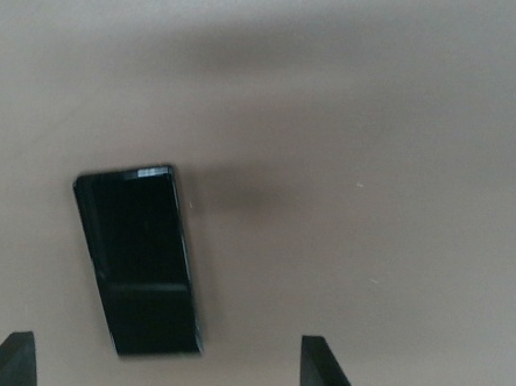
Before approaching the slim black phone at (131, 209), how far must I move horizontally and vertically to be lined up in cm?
left 3.8 and up 2.2
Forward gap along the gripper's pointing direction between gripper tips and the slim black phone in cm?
16.0
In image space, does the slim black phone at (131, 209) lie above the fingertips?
yes
